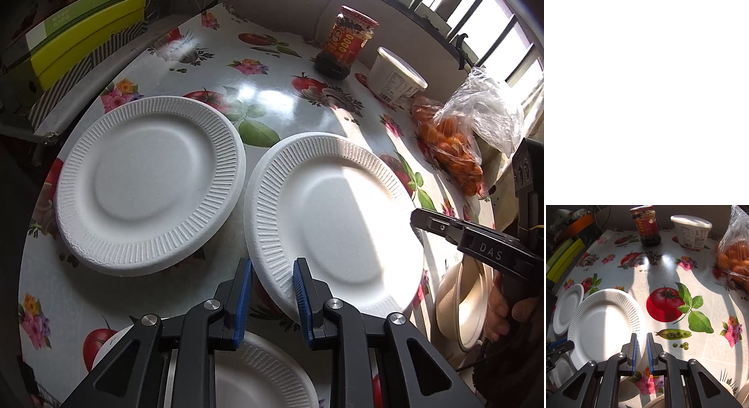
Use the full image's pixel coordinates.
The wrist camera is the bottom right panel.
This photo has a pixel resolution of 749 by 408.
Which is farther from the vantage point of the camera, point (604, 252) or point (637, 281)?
point (604, 252)

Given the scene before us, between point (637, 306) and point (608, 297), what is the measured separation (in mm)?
63

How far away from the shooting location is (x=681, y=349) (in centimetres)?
13.1

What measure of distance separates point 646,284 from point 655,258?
0.087 meters

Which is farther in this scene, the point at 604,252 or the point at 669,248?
the point at 604,252

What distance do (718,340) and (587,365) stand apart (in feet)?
0.593

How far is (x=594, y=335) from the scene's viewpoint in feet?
0.495

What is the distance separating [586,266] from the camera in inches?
11.82

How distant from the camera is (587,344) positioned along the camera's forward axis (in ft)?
0.477

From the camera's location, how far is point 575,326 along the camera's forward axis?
15.8cm

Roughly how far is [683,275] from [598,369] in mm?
209

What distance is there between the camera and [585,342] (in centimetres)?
14.8

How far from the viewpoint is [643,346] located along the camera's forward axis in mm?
118

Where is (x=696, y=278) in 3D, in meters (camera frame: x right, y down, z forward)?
(0.103, -0.060, 0.177)

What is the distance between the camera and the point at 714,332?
12.8cm

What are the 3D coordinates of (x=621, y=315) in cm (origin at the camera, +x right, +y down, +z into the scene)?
(-4.2, 1.6, 15.4)

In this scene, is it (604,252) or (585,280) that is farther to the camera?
(604,252)

